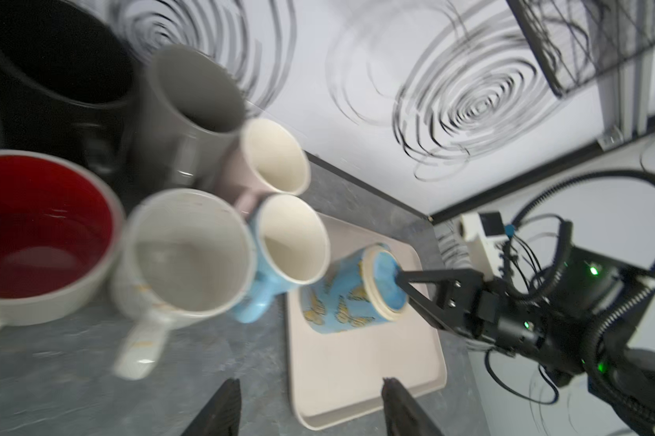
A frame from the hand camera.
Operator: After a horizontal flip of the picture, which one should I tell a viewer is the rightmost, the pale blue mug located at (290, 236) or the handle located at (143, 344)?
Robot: The handle
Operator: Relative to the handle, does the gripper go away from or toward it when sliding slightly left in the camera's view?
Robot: Toward
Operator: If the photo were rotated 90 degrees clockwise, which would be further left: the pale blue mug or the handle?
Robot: The handle
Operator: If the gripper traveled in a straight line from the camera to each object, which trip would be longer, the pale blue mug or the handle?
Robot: The pale blue mug
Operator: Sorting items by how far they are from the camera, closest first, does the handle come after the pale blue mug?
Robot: No
